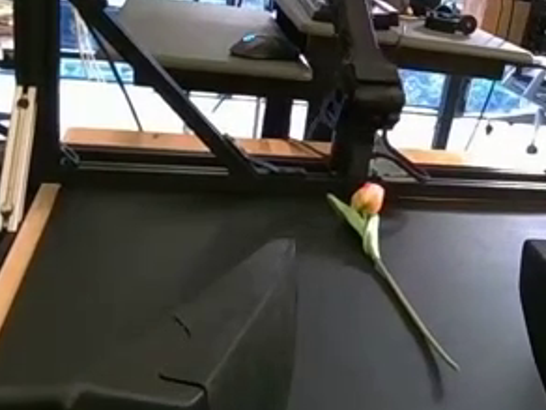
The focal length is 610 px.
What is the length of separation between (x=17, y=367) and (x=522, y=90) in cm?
387.6

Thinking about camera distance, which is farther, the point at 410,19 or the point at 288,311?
the point at 410,19

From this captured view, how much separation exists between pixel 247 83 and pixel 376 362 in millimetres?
671

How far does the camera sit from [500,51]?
3.696 feet

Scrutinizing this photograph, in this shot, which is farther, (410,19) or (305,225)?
(410,19)

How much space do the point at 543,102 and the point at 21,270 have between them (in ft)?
12.599

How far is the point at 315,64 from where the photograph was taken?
104.2 cm

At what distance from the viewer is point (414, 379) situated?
0.474 m

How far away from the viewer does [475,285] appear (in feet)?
1.976

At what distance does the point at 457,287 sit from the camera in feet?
1.955

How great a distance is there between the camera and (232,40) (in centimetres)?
118.7

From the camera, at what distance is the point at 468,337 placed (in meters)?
0.525

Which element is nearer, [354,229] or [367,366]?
[367,366]

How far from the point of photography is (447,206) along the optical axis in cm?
76.6

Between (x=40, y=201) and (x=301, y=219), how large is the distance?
0.273 metres

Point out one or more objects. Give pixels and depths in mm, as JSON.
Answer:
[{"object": "pink tulip", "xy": [386, 264], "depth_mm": 625}]

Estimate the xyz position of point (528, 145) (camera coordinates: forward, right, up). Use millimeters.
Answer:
(3540, 1570, 363)

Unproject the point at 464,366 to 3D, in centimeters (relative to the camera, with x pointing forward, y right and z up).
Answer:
(49.1, 15.8, -13.3)
